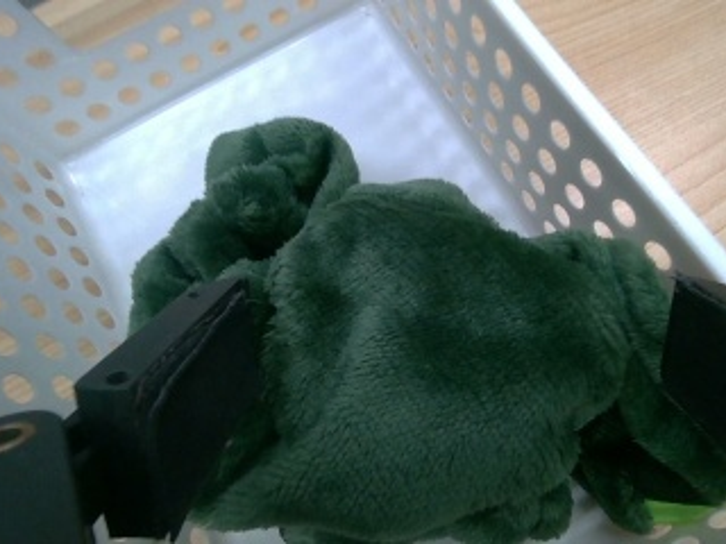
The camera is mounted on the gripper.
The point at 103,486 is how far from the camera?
Approx. 2.6 in
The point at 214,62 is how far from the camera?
Approx. 8.5 in
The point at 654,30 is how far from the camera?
Approx. 8.0 in
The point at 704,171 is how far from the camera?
Approx. 7.3 in
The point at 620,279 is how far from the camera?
Approx. 4.5 in
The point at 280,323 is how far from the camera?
Approx. 4.1 in
